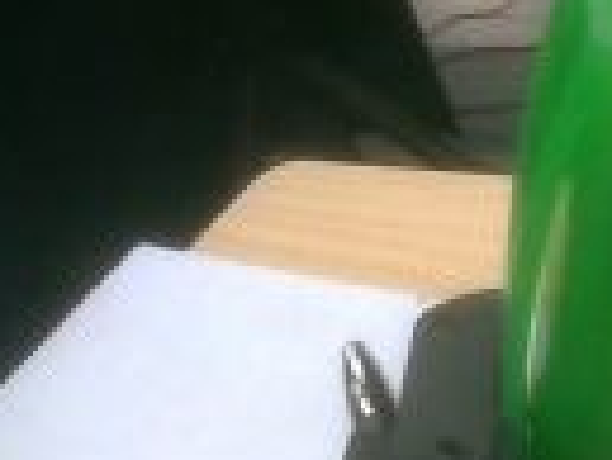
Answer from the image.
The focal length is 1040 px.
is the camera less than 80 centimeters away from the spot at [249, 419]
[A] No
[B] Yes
[B] Yes
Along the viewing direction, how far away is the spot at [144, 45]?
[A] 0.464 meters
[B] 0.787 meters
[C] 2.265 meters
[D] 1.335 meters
[D] 1.335 meters
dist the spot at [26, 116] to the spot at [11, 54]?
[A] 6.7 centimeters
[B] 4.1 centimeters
[A] 6.7 centimeters
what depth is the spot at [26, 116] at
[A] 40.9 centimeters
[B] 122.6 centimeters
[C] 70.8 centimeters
[B] 122.6 centimeters
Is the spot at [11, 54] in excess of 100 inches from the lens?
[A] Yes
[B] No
[B] No
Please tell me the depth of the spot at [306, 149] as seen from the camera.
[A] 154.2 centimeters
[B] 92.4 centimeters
[A] 154.2 centimeters
